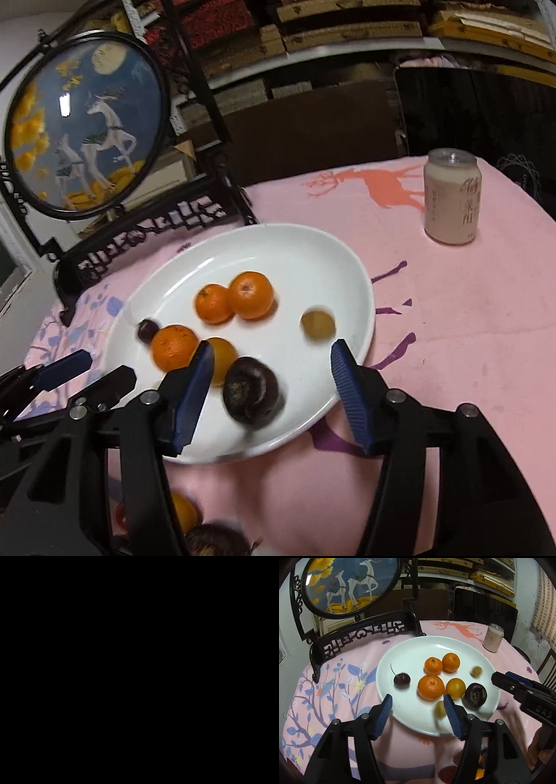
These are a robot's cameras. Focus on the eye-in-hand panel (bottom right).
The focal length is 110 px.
The pink drink can near column 493, row 638 closer than 400 millimeters to the lens? Yes or no?
Answer:
yes
Work out how far the small yellow-brown fruit near column 441, row 710 is from the spot at pixel column 367, row 606. Answer in a sentence.
Answer:
The vector from the small yellow-brown fruit near column 441, row 710 to the spot at pixel column 367, row 606 has a length of 316 millimeters.
Quick one: depth of the white oval plate near column 407, row 655? Answer in a sentence.
Answer:
The white oval plate near column 407, row 655 appears at a camera distance of 259 millimeters.
Let me check the distance from the cherry near column 402, row 679 to the white oval plate near column 407, row 655. Answer in a sentence.
Answer:
Between the cherry near column 402, row 679 and the white oval plate near column 407, row 655, the distance is 90 millimeters.
Guess how far the small yellow-brown fruit near column 441, row 710 is from the lens. Answer in a sentence.
Answer:
The small yellow-brown fruit near column 441, row 710 is at a depth of 151 millimeters.
